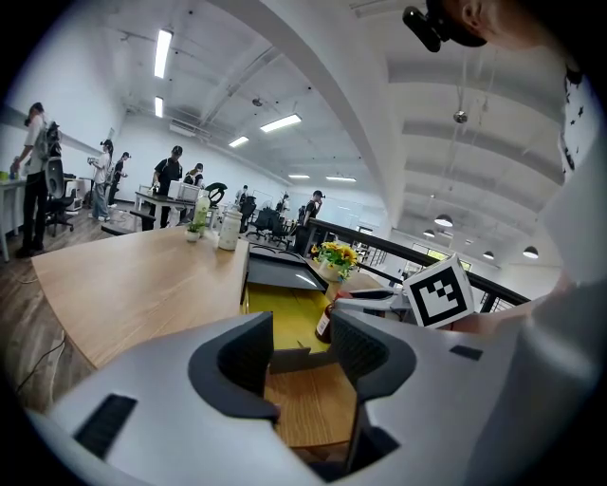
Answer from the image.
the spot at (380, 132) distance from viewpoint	166.7 centimeters
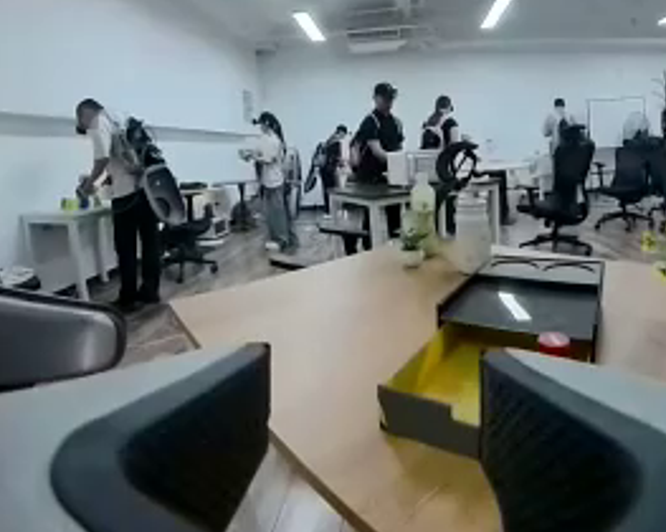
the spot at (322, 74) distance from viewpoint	535.8 centimeters
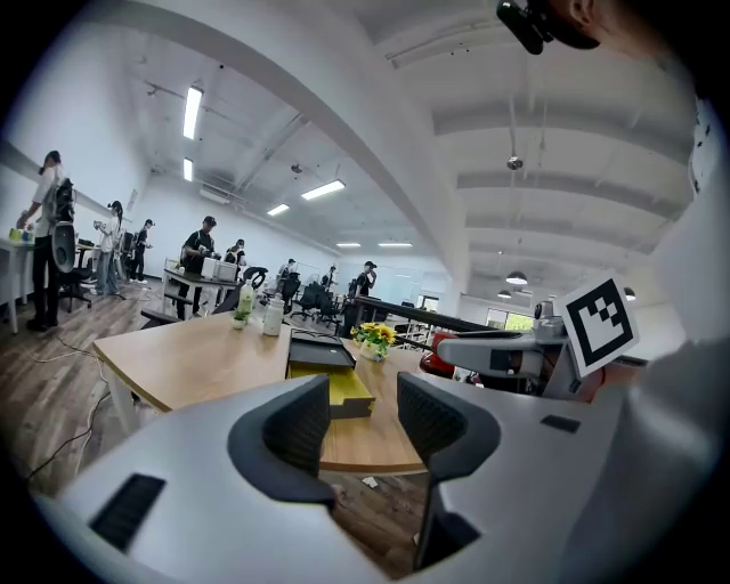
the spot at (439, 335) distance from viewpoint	19.6 centimeters
